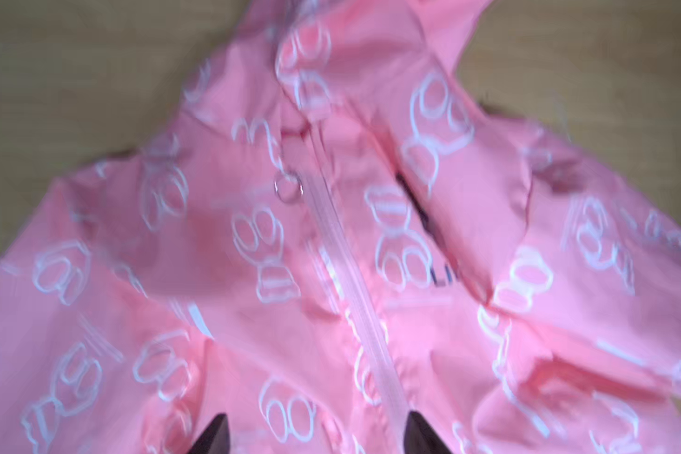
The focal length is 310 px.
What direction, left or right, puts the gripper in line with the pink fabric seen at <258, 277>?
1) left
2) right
1
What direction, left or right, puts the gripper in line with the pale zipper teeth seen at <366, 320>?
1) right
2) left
1
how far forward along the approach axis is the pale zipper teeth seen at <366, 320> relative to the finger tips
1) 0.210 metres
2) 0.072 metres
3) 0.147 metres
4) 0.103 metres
4
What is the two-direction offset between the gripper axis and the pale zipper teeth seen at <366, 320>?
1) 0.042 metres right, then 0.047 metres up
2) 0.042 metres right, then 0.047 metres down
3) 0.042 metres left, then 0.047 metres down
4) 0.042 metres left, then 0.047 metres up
2
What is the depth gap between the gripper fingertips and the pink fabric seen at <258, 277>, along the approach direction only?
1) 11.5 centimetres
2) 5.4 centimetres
1
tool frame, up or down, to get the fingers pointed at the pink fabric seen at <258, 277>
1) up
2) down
2
